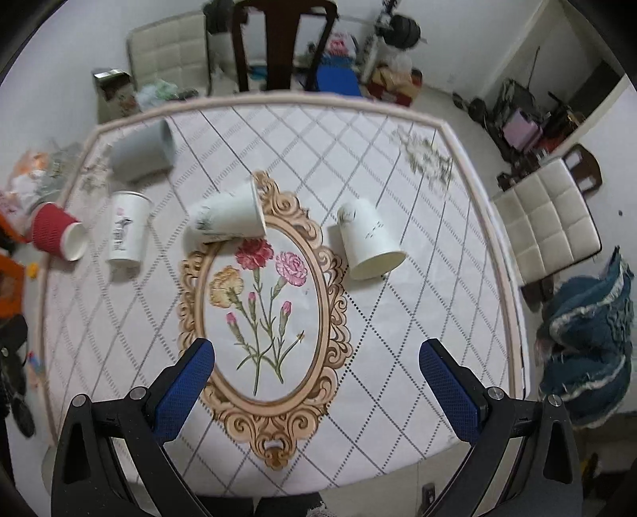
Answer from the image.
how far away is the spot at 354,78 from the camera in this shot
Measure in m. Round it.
Looks like 1.30 m.
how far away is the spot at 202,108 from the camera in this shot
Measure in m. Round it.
Looks like 0.39 m.
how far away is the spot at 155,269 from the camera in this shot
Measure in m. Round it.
Looks like 0.28 m.
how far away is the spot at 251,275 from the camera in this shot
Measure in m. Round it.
Looks like 0.30 m.
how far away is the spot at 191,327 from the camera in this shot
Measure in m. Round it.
Looks like 0.27 m.
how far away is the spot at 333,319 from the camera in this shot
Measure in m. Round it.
Looks like 0.30 m.
